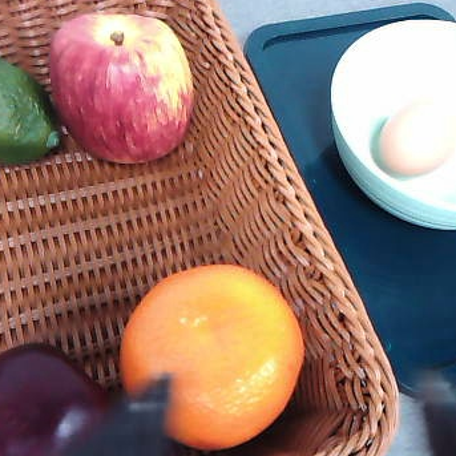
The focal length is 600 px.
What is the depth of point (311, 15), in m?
0.446
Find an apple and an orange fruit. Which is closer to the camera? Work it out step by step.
Apple: at (120, 69), depth ≈ 28.6 cm
Orange fruit: at (214, 326), depth ≈ 23.9 cm
Depths: 23.9 < 28.6
Answer: orange fruit
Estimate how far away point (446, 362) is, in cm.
32.2
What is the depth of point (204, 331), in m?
0.238
